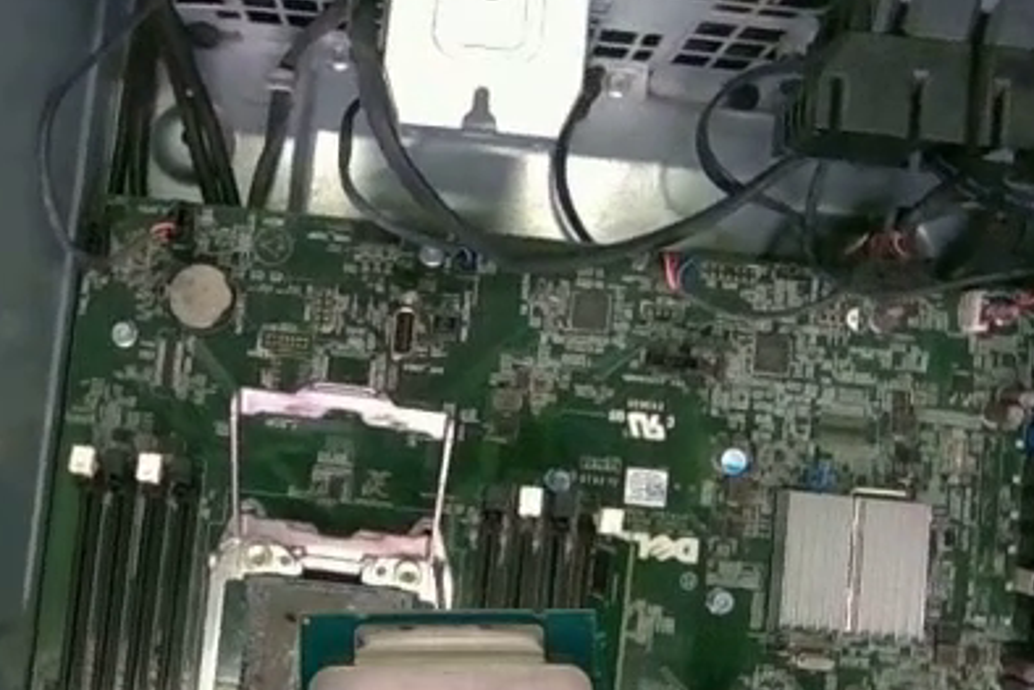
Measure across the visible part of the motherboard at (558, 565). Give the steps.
Physical size ≈ 30.3 cm
Opposite edges: (51, 519), (1021, 607)
Size in pixels = √((1021 - 51)² + (607 - 519)²) = 974 px
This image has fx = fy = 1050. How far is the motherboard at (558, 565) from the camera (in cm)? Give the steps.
Depth = focal length × physical size / size in pixels = 1050 × 30.3 / 974 = 32.7 cm
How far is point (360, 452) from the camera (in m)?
0.327
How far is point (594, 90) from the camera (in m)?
0.336
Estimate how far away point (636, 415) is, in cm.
32.7
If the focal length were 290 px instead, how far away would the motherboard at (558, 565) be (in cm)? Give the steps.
Depth = focal length × physical size / size in pixels = 290 × 30.3 / 974 = 9.0 cm
